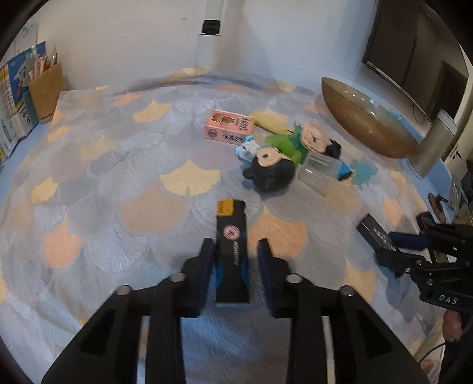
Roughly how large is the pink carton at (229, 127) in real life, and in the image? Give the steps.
Actual size ≈ 5.5 cm
Endpoints: (204, 122), (252, 132)
Size in the image = √((252 − 204)² + (132 − 122)²) = 49 px
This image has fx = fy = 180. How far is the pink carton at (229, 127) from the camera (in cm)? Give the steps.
Distance = focal length × actual size / size in the image = 180 × 5.5 / 49 = 20.2 cm
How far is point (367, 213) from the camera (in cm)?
17.3
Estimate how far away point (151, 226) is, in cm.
12.9
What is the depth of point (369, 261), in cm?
13.4
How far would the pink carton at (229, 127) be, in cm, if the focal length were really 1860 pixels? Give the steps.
Distance = focal length × actual size / size in the image = 1860 × 5.5 / 49 = 208.8 cm
